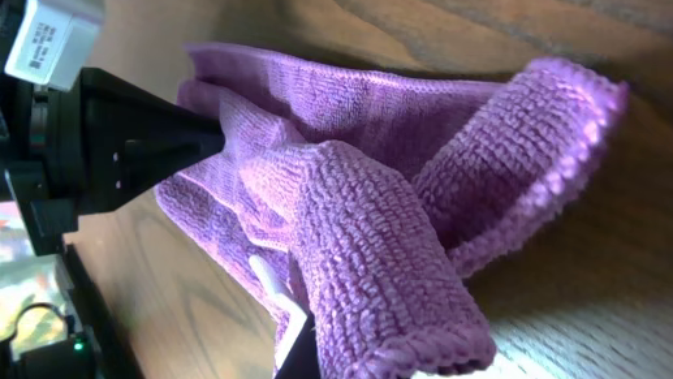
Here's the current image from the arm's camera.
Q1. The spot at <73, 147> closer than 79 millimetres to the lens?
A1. No.

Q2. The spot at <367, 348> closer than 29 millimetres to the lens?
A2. No.

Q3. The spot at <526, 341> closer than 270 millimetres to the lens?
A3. Yes.

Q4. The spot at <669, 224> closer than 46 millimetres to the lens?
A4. No.

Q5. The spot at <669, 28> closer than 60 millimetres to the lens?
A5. No.

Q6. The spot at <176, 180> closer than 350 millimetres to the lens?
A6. Yes.

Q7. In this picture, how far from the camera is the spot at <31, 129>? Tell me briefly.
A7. 188 millimetres or so.

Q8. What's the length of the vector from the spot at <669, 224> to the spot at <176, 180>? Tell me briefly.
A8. Best guess: 254 millimetres.

